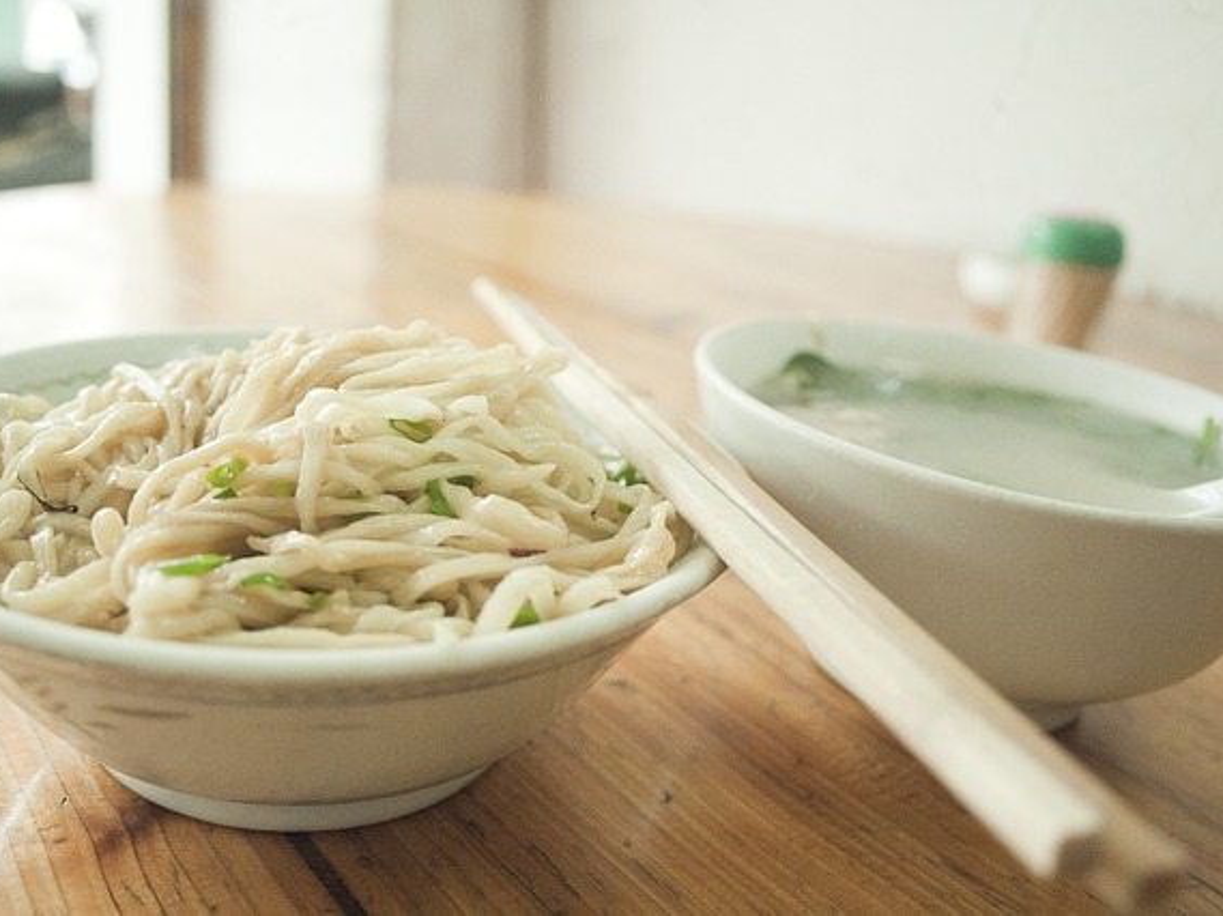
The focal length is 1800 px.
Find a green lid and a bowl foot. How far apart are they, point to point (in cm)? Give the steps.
Green lid: at (1073, 241), depth ≈ 79.6 cm
Bowl foot: at (293, 813), depth ≈ 41.0 cm
Offset in the image plane ≈ 33.6 cm
Depth offset = 79.6 − 41.0 = 38.6 cm
Distance = √(offset in the image plane² + depth offset²) = √(33.6² + 38.6²) = 51.2 cm
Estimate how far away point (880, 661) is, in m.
0.354
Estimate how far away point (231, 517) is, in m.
0.423
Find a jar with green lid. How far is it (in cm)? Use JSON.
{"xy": [1065, 278], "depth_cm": 79.1}
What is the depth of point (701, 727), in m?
0.463
